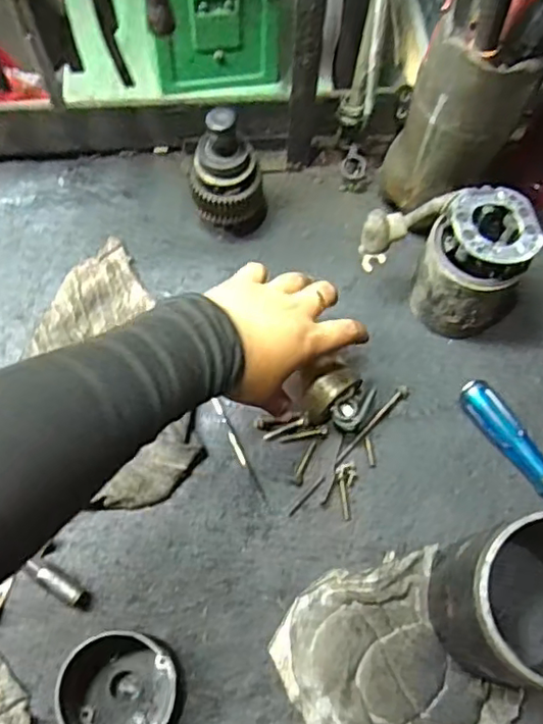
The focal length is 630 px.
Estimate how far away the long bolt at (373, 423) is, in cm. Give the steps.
Opposite edges: (406, 388), (335, 466)
Real size ≈ 8.8 cm
Size in pixels = √((406 - 335)² + (466 - 388)²) = 105 px
Depth = focal length × real size / size in pixels = 630 × 8.8 / 105 = 52.8 cm
